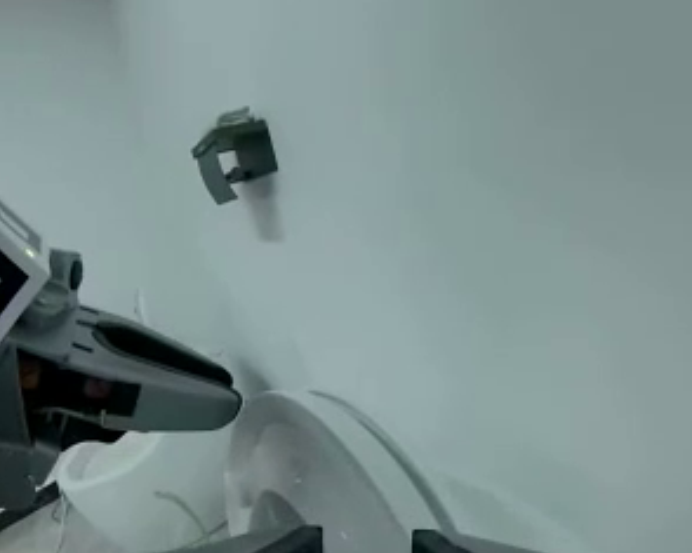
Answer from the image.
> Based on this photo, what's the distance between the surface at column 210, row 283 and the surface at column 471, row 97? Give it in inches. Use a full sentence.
From the surface at column 210, row 283 to the surface at column 471, row 97 it is 45.7 in.
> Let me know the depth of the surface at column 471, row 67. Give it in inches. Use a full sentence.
From the lens, the surface at column 471, row 67 is about 13.9 in away.
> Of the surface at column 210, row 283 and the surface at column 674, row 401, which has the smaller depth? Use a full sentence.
Comparing the surface at column 210, row 283 with the surface at column 674, row 401, the nearer to the camera is the surface at column 674, row 401.
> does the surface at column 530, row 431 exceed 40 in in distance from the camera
nope
